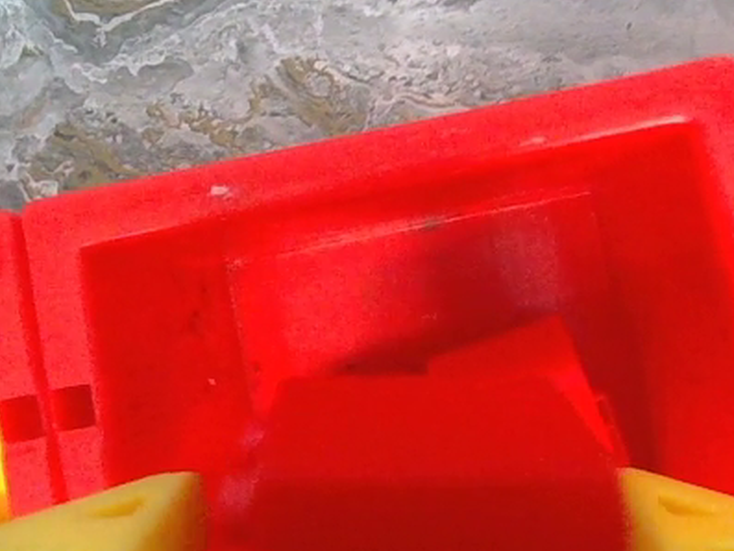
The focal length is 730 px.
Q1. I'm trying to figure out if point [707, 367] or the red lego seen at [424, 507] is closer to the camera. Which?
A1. The red lego seen at [424, 507].

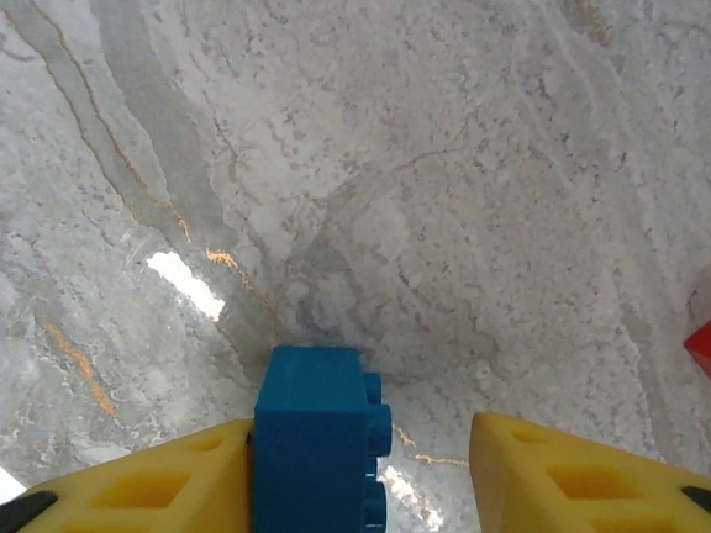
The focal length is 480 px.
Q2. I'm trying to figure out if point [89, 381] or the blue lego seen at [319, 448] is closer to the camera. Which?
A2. The blue lego seen at [319, 448].

